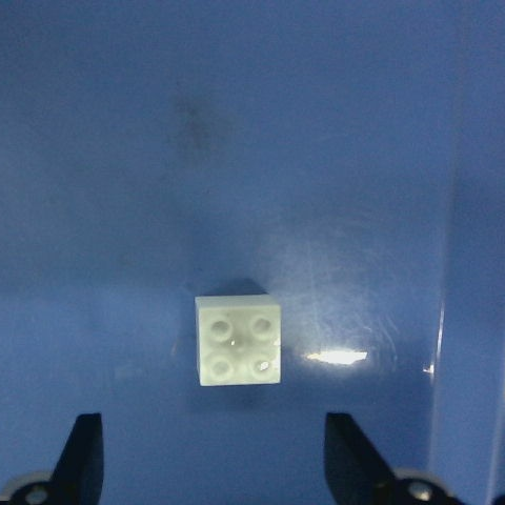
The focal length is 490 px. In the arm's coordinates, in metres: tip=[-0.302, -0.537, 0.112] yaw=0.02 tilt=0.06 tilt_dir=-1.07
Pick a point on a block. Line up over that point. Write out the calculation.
Block: pixel (238, 326)
Where the gripper would land: (209, 389)
Offset right in the image ≈ 0.012 m
Offset up in the image ≈ 0.025 m
Image right, in the arm's axes = (cos(yaw), sin(yaw)) = (cos(0.02), sin(0.02)) = (1.000, 0.020)
Image up, in the arm's axes = (-sin(yaw), cos(yaw)) = (-0.020, 1.000)
Move = offset right × image right + offset up × image up = 0.012 × (1.000, 0.020) + 0.025 × (-0.020, 1.000) = (0.011, 0.025) m
New position = tip + move = (-0.302, -0.537) + (0.011, 0.025) = (-0.291, -0.512) m
Distance to move = √(0.011² + 0.025²) = 0.027 m
Lined up to begin with (within 0.02 m)? 0.027 ≥ 0.02, so no
